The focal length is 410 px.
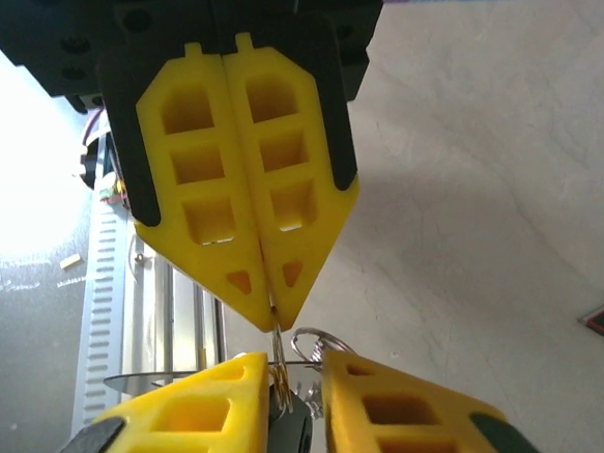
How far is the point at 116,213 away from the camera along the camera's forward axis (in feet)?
1.458

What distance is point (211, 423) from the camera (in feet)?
0.240

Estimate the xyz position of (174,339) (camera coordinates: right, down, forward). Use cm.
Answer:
(-12.4, 11.0, 39.3)

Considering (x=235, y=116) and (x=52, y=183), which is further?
(x=52, y=183)

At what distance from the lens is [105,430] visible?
61 millimetres

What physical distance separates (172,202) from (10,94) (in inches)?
22.28

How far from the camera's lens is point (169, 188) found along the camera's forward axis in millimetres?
84

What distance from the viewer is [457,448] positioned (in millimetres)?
57

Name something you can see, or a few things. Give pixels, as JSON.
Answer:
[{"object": "wire", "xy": [281, 371]}, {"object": "keys", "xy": [304, 443]}]

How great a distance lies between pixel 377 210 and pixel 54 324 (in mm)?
358

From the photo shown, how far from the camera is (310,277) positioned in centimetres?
9.3

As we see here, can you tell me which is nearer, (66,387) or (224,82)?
(224,82)

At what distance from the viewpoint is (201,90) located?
8.5 cm

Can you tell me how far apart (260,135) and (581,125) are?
0.613m

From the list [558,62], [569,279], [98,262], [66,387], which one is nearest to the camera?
[66,387]

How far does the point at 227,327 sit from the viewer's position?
40.1 cm

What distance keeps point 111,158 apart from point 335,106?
0.454 metres

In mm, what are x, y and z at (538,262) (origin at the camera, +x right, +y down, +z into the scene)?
(262, 40, 458)
